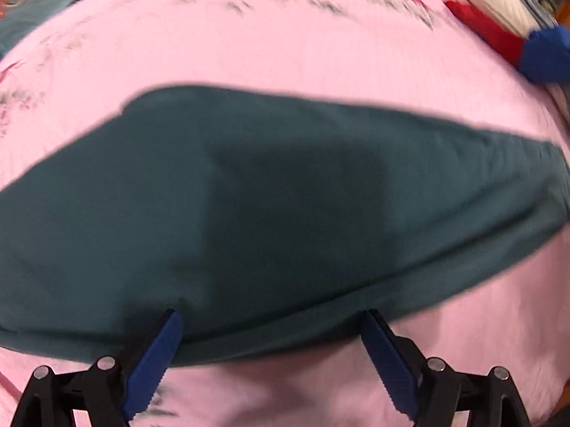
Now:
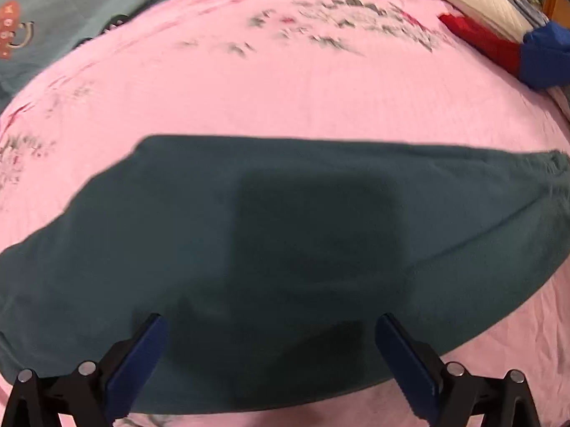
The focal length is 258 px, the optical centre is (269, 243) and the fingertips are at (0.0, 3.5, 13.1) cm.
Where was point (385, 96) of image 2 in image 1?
[379, 62]
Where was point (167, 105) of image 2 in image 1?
[160, 57]
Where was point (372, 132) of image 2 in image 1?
[363, 92]
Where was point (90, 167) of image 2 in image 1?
[78, 114]
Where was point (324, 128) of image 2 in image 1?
[316, 85]
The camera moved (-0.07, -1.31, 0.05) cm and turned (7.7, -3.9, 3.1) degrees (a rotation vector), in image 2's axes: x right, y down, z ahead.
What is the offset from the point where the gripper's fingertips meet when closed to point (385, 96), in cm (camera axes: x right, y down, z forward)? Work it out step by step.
In image 1: (379, 62)
Lens distortion: too large to triangulate
Depth ≈ 19.0 cm
Right of the camera ≈ 10.6 cm
Down from the camera ≈ -13.4 cm
From the fingertips = (right, down, depth) − fingertips = (10.6, -13.4, 19.0) − (0.0, 3.5, 13.1) = (10.6, -16.9, 5.9) cm
Would closing now pinch that exact spot? no
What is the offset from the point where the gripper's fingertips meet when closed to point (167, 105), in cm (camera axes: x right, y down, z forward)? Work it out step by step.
In image 1: (160, 57)
Lens distortion: too large to triangulate
Depth ≈ 21.1 cm
Right of the camera ≈ -10.0 cm
Down from the camera ≈ -13.5 cm
From the fingertips = (right, down, depth) − fingertips = (-10.0, -13.5, 21.1) − (0.0, 3.5, 13.1) = (-10.0, -17.0, 8.0) cm
Would closing now pinch that exact spot? no
